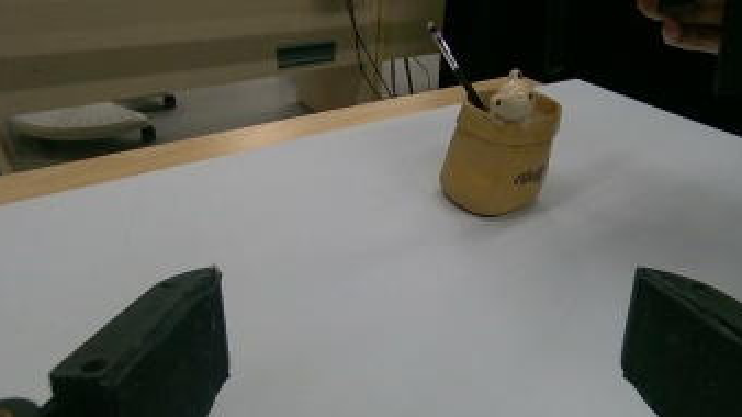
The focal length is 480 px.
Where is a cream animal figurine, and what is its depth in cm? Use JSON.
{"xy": [514, 97], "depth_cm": 31.0}
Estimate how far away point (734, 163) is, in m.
0.478
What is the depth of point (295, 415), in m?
0.224
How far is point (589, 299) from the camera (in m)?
0.301
